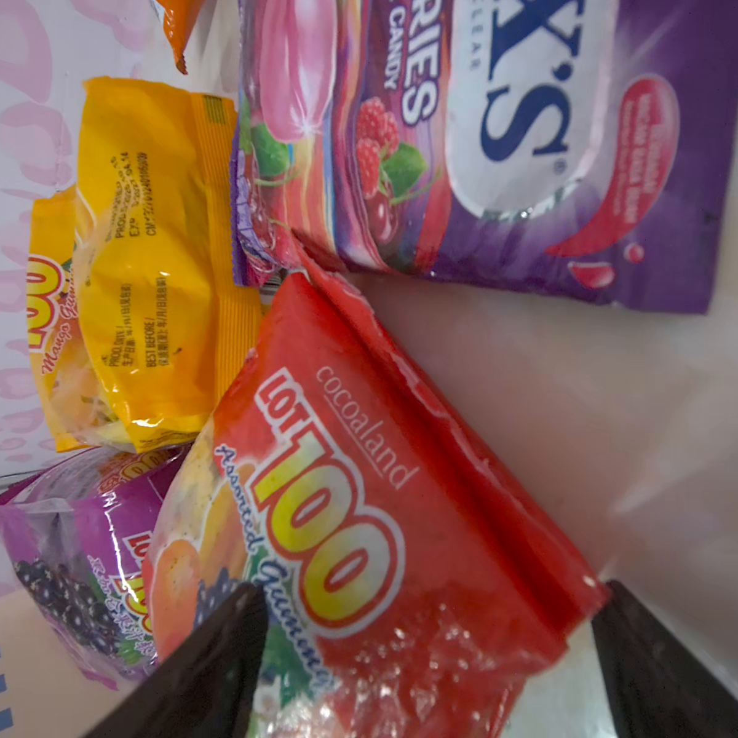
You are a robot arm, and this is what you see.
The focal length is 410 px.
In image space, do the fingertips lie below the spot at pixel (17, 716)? No.
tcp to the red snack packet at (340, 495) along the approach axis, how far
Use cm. 1.7 centimeters.
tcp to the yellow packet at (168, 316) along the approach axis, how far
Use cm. 8.5 centimeters.
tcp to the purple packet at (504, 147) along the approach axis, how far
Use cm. 4.0 centimeters.
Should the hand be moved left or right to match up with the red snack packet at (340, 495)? Left.
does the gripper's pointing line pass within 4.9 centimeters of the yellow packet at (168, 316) No.
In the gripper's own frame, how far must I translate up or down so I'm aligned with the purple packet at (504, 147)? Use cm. 8.8 centimeters up.
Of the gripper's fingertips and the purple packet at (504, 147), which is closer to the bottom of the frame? The gripper's fingertips.
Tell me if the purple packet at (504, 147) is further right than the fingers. Yes.
